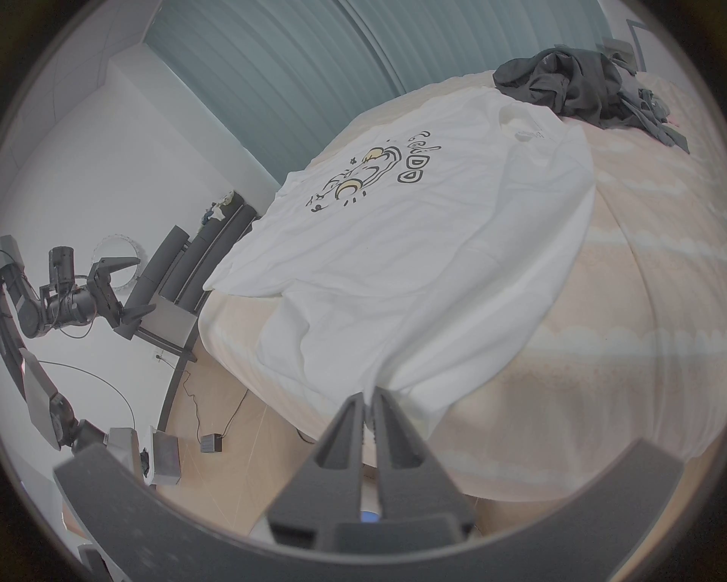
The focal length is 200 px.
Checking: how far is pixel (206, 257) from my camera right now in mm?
1433 millimetres
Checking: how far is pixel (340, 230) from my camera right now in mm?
221 millimetres
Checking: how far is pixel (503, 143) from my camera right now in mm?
167 millimetres
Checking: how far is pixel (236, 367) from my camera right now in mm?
234 millimetres
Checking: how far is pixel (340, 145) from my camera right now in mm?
598 millimetres
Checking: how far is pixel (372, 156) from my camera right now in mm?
326 millimetres
